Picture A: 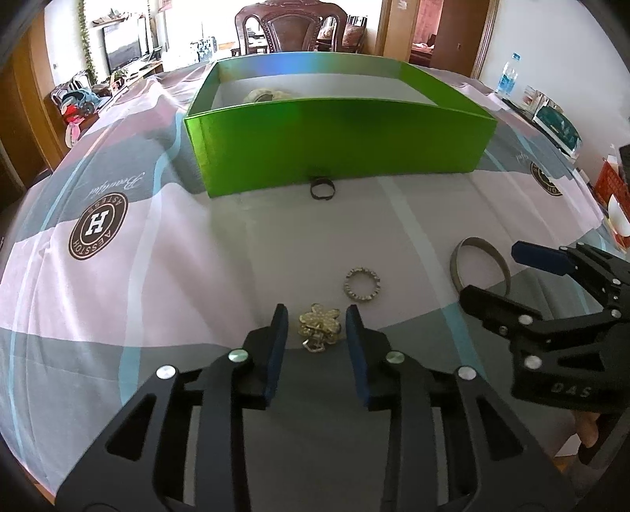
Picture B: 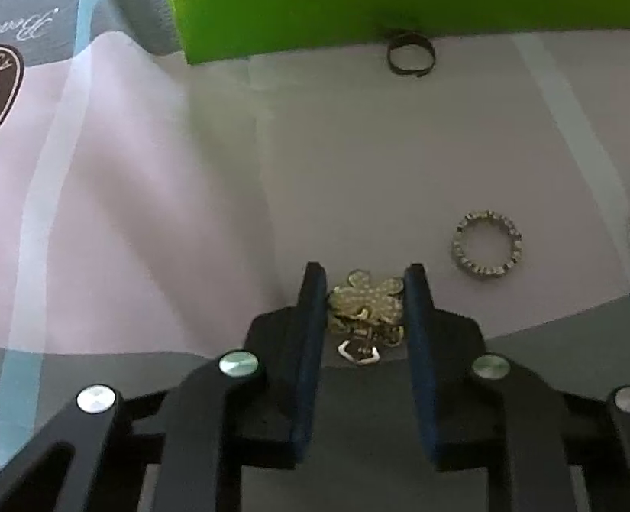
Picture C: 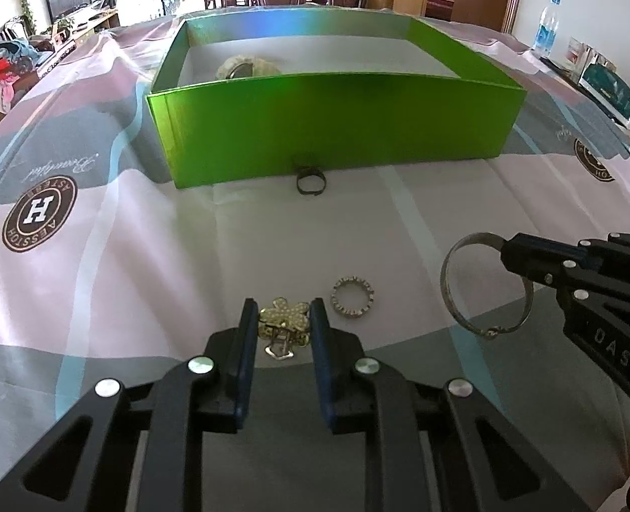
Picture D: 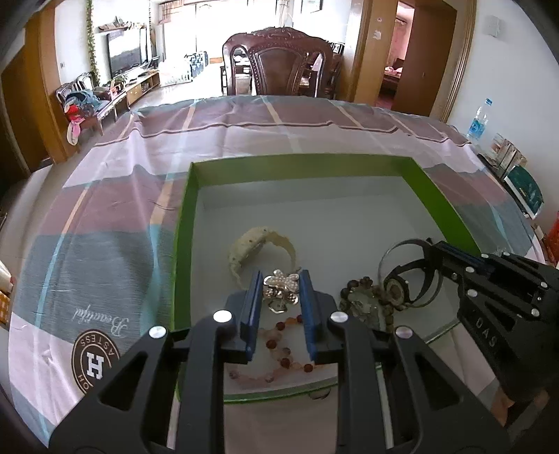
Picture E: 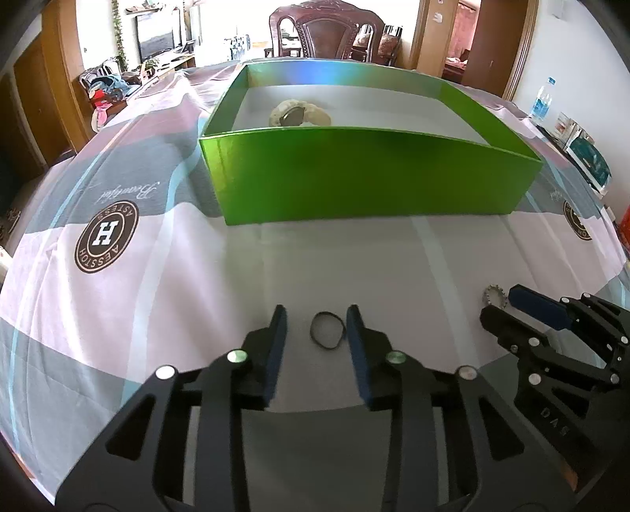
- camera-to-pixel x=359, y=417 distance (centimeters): 10.0
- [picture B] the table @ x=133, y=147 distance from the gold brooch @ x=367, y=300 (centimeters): 9.9
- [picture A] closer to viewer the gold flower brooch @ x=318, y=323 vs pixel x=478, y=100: gold flower brooch @ x=318, y=323
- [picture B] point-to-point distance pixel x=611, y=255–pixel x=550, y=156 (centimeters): 4.3
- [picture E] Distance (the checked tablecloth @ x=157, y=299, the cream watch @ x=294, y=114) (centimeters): 20.4
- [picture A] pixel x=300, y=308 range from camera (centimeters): 13.3
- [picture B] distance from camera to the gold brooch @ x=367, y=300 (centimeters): 12.6
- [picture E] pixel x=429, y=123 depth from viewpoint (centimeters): 28.8
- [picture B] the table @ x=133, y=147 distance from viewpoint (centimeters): 15.8
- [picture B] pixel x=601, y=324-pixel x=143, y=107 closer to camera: pixel x=601, y=324
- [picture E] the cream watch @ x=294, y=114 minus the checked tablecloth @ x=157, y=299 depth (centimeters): 8.6
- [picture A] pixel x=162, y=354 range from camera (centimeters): 10.9
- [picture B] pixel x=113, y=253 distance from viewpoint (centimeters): 14.2
